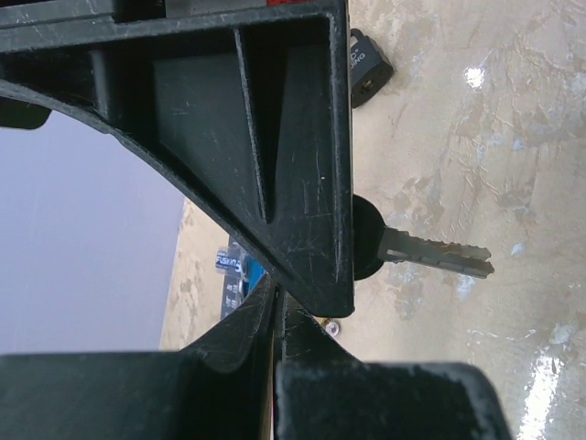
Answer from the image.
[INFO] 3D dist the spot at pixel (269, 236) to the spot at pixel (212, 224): 51.7 cm
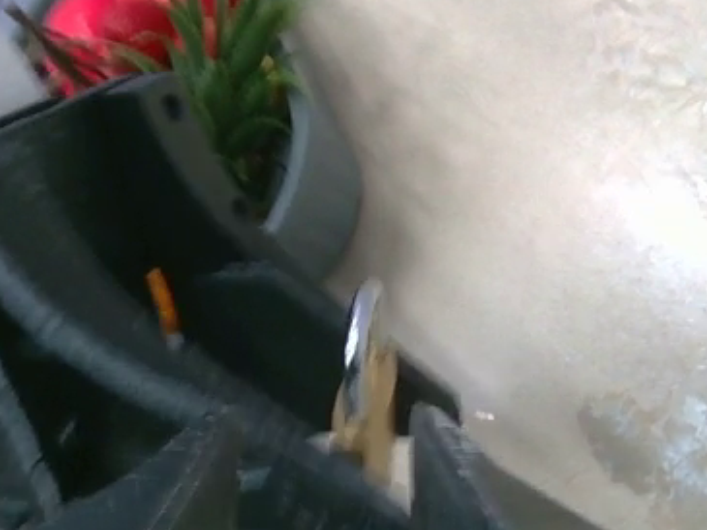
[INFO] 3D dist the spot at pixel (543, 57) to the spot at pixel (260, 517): 24.2 cm
